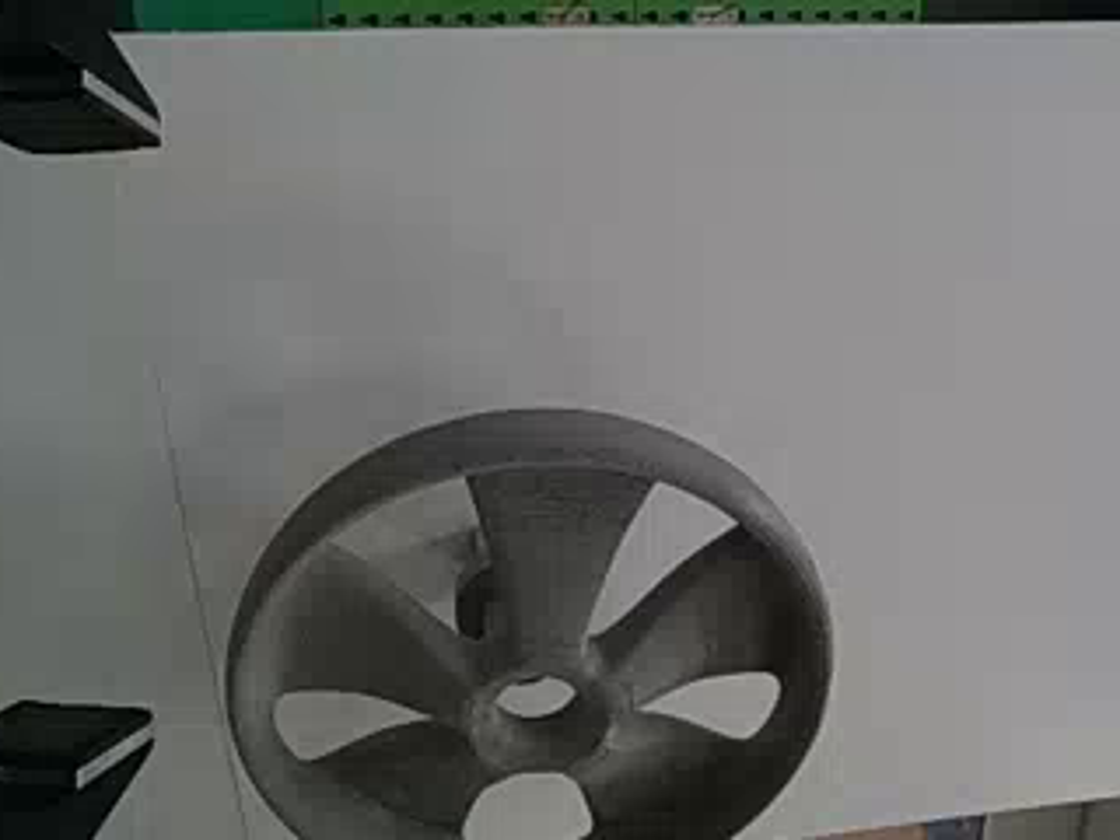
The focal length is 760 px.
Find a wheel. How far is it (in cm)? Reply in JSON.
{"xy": [628, 754], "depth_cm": 40.0}
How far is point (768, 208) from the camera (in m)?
0.45
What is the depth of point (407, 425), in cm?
46.1
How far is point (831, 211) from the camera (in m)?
0.45
